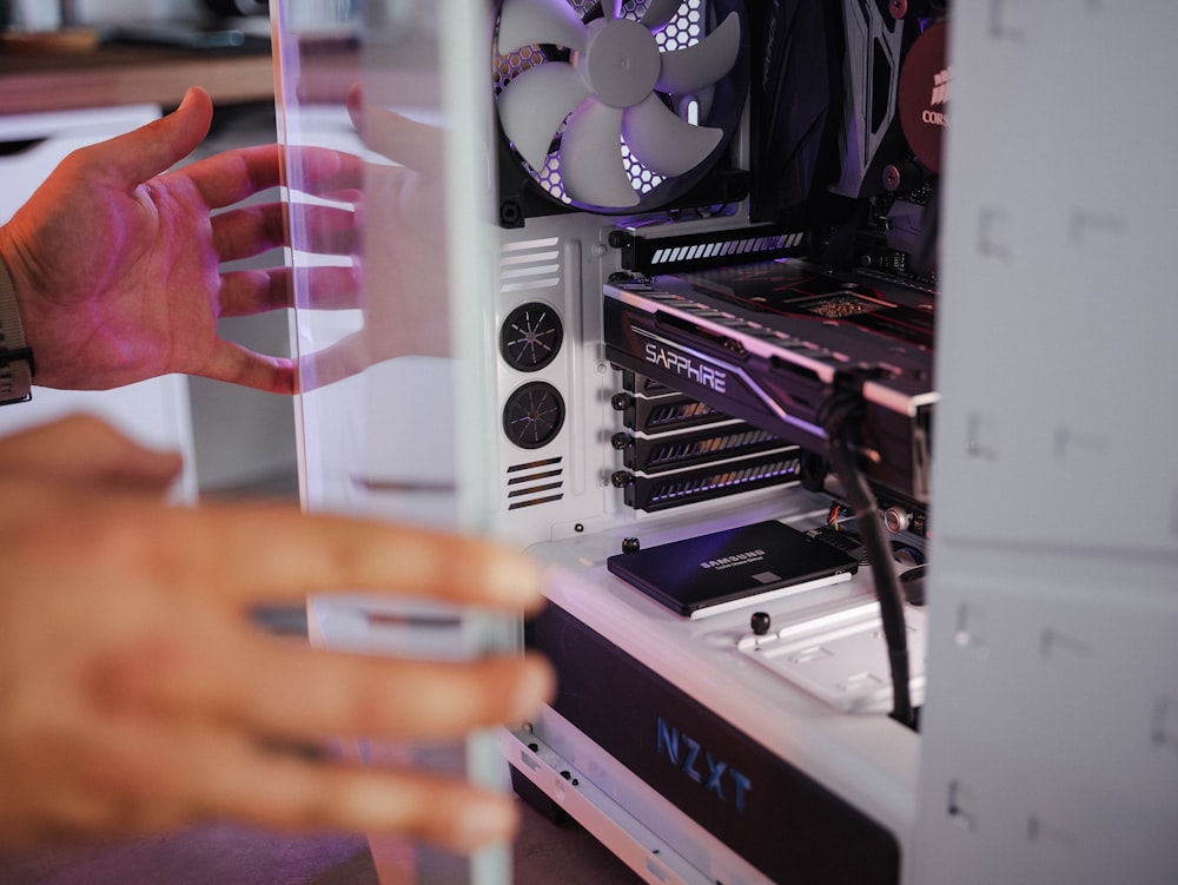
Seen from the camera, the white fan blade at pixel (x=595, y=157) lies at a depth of 0.881 meters.
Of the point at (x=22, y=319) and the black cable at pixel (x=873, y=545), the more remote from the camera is the point at (x=22, y=319).
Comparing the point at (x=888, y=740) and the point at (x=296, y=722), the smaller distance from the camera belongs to the point at (x=296, y=722).
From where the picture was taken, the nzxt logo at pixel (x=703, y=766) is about 0.808 meters away.
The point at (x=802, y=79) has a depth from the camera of 0.901 meters.
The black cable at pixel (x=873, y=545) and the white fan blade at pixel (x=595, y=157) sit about 0.255 meters from each other.
